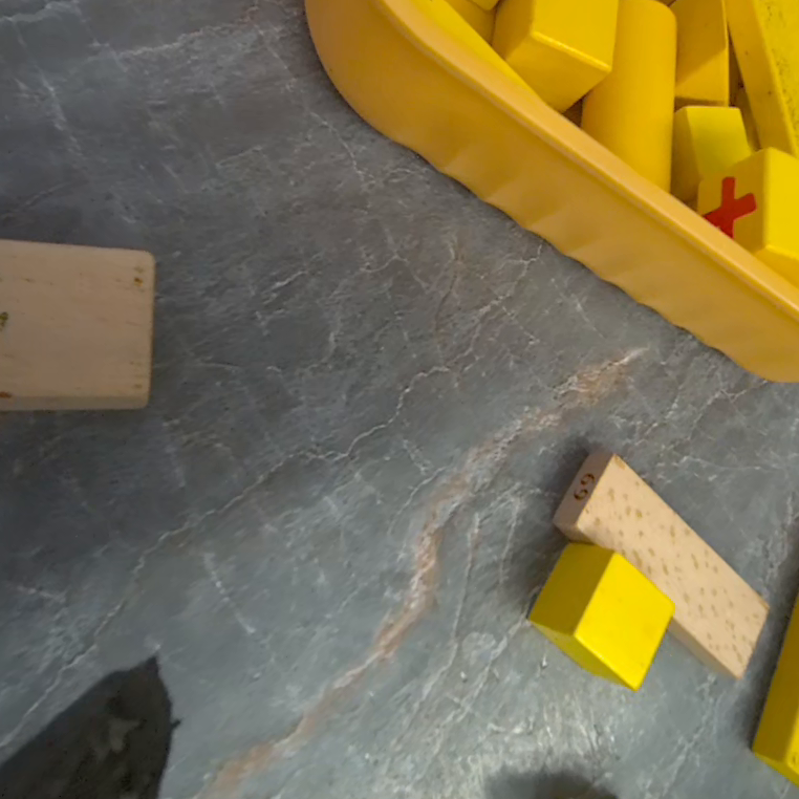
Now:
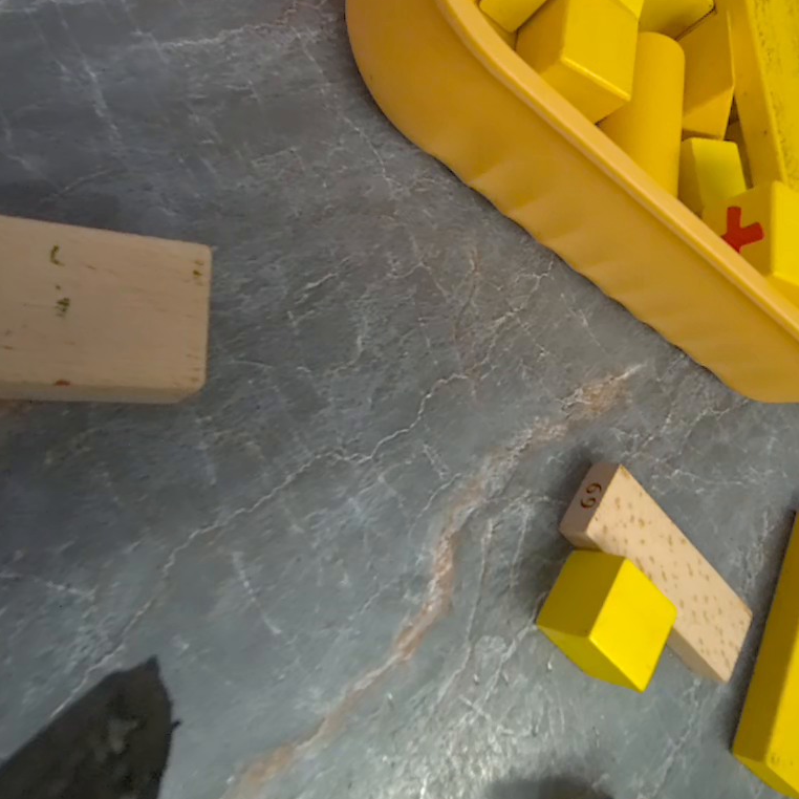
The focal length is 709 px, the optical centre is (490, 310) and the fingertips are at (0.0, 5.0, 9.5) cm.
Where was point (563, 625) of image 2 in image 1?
[553, 621]
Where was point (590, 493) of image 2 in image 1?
[584, 484]
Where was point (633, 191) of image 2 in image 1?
[599, 174]
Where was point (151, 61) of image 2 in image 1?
[109, 71]
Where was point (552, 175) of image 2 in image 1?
[518, 160]
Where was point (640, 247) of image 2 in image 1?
[620, 229]
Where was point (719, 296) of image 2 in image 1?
[708, 276]
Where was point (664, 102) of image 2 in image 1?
[653, 70]
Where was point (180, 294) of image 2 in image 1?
[121, 301]
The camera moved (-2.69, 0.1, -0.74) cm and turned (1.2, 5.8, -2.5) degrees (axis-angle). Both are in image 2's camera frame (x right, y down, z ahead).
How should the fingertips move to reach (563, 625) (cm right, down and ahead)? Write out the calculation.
In image 1: (553, 621)
Lens distortion: small
Corrected for the turn = (553, 621) rotated by (-1.2, -5.8, 2.5) degrees = (467, 639)
Disparity in x = 467 - 563 = -96 px
Pixels from centre = 467 - 490 = -23 px
Depth = (focal length * move right - pixels from centre * move ahead) / disparity = (709 * (-2.69) - (-23) * (-0.74)) / (-96) = (-1907.21 - 17.02) / (-96) = -1924.23 / (-96) = 20.0 cm
Right of the camera: about 2.1 cm
Down from the camera: about 8.4 cm
From the fingertips = (right, down, depth) - fingertips = (2.1, 8.4, 20.0) - (0.0, 5.0, 9.5) = (2.1, 3.4, 10.5) cm
Would the fingertips close on that exact spot? no
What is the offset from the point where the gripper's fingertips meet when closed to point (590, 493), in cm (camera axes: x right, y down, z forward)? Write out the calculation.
In image 1: (584, 484)
Lens distortion: small
Corrected for the turn = (584, 484) rotated by (-1.2, -5.8, 2.5) degrees = (504, 501)
Disparity in x = 504 - 590 = -86 px
Pixels from centre = 504 - 490 = 14 px
Depth = (focal length * move right - pixels from centre * move ahead) / disparity = (709 * (-2.69) - 14 * (-0.74)) / (-86) = (-1907.21 - (-10.36)) / (-86) = -1896.85 / (-86) = 22.1 cm
Right of the camera: about 3.1 cm
Down from the camera: about 5.3 cm
From the fingertips = (right, down, depth) - fingertips = (3.1, 5.3, 22.1) - (0.0, 5.0, 9.5) = (3.1, 0.3, 12.6) cm
Would the fingertips close on that exact spot? no
